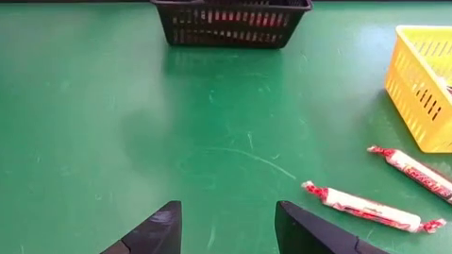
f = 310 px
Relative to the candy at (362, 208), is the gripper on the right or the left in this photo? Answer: left
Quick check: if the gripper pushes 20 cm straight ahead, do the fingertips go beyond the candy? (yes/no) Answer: yes
